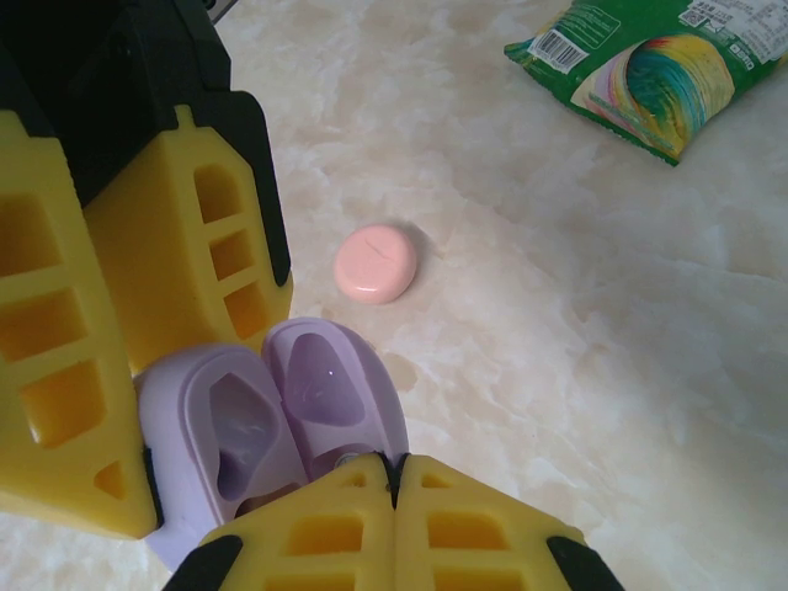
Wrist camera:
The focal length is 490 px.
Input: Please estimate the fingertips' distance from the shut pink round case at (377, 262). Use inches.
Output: 7.5 in
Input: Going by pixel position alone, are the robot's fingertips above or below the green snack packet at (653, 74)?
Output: below
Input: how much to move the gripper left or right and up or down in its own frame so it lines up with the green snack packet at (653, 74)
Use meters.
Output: right: 0.143 m, up: 0.070 m
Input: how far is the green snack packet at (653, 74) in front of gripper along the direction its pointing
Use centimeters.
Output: 22.3 cm
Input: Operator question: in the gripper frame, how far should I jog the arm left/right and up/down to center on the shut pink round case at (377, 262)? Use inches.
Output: left: 0.4 in, down: 1.1 in
